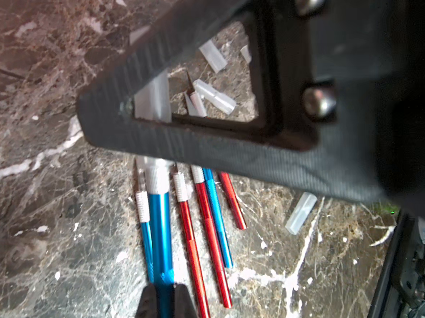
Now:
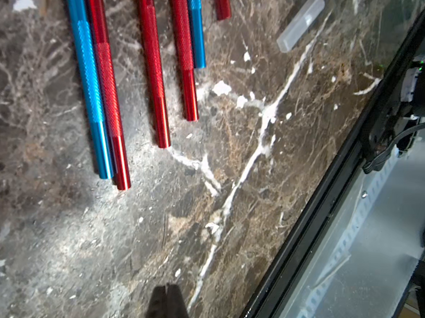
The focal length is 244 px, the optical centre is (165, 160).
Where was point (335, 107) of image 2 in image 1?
[354, 261]
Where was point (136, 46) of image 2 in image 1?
[184, 261]
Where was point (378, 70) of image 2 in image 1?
[388, 220]
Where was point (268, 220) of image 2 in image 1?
out of view
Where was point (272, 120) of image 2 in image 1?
[295, 287]
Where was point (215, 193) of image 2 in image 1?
out of view
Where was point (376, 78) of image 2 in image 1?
[389, 227]
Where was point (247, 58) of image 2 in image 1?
[264, 245]
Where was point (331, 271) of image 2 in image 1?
out of view
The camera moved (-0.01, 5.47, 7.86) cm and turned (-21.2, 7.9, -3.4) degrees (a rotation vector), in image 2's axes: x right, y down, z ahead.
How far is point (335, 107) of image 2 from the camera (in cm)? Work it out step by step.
Match in image 1: (354, 261)
Lens distortion: small, but non-square pixels can throw off triangulation
Depth by eye ≈ 23.4 cm
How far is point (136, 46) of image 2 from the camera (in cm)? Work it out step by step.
Match in image 1: (184, 261)
Lens distortion: small, but non-square pixels can throw off triangulation
Depth by eye ≈ 12.4 cm
